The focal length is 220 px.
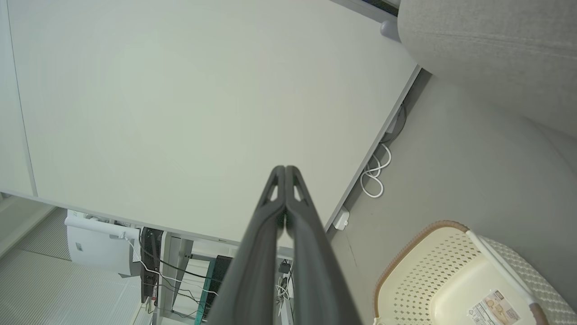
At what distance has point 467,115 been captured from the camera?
22.20 inches

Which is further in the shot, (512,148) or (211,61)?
(211,61)

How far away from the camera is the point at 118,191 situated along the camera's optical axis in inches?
32.89

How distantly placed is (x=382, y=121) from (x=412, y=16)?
48.0 cm

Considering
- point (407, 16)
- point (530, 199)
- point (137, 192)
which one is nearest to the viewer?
point (407, 16)

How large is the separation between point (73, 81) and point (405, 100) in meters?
1.096

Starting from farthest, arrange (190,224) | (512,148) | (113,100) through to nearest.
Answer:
(190,224) > (113,100) > (512,148)

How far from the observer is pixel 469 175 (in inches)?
20.43

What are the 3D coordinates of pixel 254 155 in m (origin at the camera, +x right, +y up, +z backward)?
(-0.113, 0.018, -0.800)

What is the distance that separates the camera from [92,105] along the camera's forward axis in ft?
2.209

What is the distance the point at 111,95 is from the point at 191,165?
32.4 centimetres

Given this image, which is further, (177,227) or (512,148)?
(177,227)

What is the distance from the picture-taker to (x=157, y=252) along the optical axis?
1.140m

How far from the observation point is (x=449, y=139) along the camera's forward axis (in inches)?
23.58

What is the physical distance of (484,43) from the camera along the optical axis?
0.673 feet

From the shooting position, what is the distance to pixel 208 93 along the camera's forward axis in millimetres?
682

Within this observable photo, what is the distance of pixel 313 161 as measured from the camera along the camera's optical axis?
2.716 feet

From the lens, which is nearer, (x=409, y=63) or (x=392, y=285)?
(x=392, y=285)

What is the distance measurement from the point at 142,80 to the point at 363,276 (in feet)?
3.196

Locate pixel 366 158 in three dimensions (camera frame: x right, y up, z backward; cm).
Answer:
(30.5, 0.8, -83.5)

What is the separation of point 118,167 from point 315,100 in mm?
736

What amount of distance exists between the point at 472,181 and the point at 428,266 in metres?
0.228

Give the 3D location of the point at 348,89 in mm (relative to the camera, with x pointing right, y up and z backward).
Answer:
(200, 228, -705)
